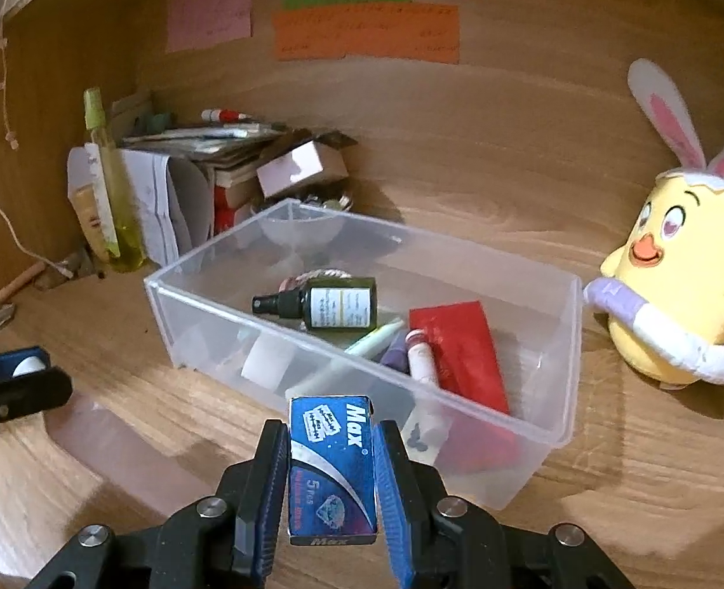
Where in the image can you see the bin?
(543, 417)

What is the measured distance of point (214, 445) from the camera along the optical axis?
0.702 ft

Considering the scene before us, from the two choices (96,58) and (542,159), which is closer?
(542,159)

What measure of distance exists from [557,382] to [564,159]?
9.71 inches

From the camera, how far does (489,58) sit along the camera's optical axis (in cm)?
31.5

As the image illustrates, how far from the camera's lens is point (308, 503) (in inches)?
4.01

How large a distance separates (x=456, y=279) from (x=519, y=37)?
24.7 centimetres

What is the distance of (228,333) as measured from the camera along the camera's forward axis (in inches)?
8.47

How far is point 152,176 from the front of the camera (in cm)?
33.2

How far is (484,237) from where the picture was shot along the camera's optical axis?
16.14 inches

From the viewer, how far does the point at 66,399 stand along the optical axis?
13.7 centimetres

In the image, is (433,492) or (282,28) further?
(282,28)

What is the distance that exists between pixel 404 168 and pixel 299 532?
0.379 m

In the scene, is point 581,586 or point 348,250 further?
point 348,250

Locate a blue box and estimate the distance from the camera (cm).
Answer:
(332, 469), 10.9 cm

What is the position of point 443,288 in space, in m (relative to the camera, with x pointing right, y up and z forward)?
(0.066, 0.005, 0.316)

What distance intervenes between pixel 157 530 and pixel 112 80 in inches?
23.88

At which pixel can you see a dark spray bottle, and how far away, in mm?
(328, 307), 278 mm

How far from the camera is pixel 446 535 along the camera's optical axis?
2.72 inches

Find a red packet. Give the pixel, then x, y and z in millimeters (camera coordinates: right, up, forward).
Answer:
(461,347), at (67, -35, 258)

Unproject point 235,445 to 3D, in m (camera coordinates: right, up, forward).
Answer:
(-0.076, -0.090, 0.216)
